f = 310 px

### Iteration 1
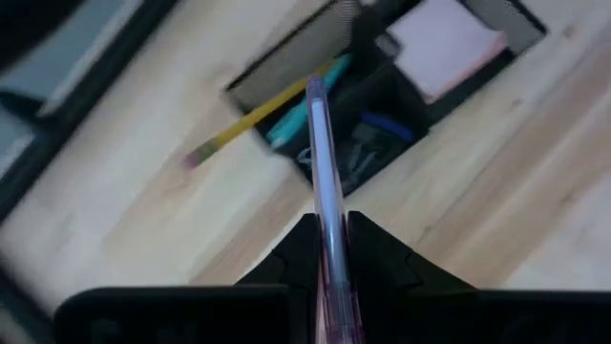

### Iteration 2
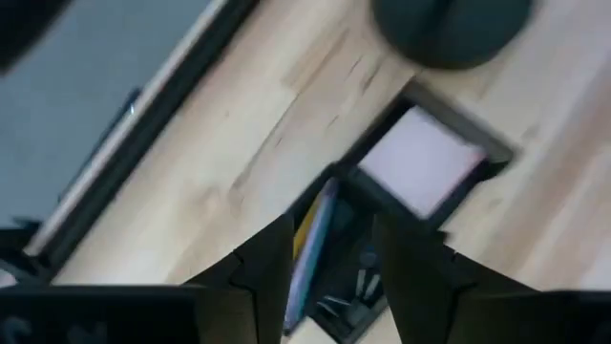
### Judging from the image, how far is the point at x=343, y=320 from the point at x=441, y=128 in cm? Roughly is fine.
About 19 cm.

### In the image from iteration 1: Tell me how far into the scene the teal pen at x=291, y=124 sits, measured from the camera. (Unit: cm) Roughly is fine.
About 20 cm.

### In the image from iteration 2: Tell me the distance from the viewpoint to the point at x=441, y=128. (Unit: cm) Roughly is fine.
About 29 cm.

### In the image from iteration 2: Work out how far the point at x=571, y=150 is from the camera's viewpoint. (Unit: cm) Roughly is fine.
About 28 cm.

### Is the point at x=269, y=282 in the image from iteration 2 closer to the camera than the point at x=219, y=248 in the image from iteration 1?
Yep.

